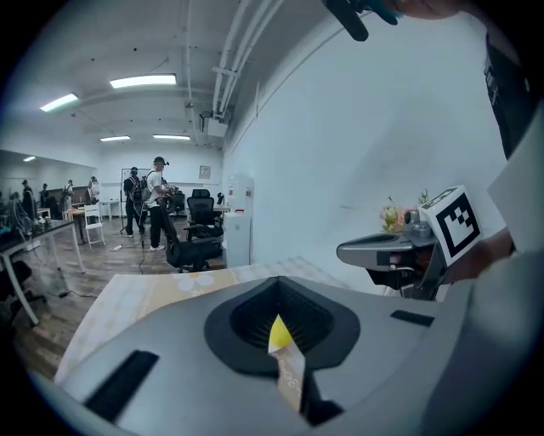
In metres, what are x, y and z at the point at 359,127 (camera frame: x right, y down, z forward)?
(0.325, -0.318, 0.378)

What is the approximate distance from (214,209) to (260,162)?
1.325 meters

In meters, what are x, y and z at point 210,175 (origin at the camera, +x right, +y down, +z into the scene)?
(-1.875, -1.076, 3.556)

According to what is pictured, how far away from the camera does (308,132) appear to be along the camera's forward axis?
0.606m

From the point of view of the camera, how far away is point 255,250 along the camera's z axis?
129.2 cm

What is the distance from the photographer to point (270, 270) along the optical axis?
53.2cm

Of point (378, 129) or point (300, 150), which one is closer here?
point (378, 129)

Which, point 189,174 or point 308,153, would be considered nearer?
point 308,153

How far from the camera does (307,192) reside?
64.9cm

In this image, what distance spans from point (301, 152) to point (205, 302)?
749 mm

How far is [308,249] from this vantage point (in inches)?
25.49

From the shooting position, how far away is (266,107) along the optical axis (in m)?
0.995

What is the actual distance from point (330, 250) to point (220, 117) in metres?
2.718

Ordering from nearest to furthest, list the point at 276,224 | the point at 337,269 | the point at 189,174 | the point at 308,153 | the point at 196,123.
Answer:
the point at 337,269 < the point at 308,153 < the point at 276,224 < the point at 196,123 < the point at 189,174

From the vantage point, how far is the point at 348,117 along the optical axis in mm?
408

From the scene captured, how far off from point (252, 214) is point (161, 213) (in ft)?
2.862

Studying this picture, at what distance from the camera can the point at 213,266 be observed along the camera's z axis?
5.234 ft
